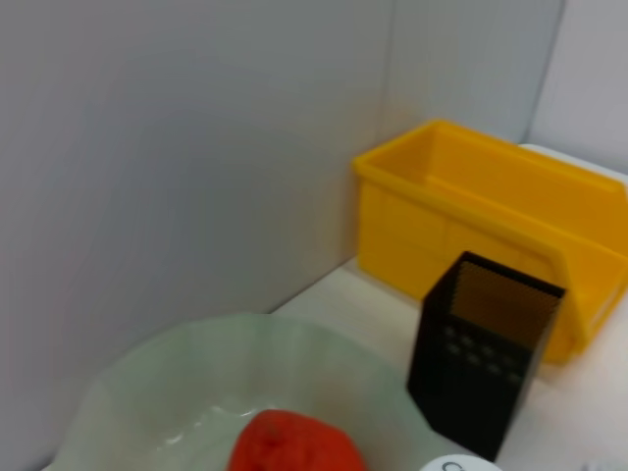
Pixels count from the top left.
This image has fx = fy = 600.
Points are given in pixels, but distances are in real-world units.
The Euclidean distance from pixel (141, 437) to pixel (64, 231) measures 14.8 cm.
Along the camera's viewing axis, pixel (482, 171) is 57.8 cm out.
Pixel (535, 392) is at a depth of 46.7 cm.
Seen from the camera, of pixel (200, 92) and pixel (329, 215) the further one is pixel (329, 215).
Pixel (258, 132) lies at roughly 41.6 cm from the camera.
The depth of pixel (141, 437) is 38.9 cm.
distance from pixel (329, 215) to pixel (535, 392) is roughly 22.0 cm
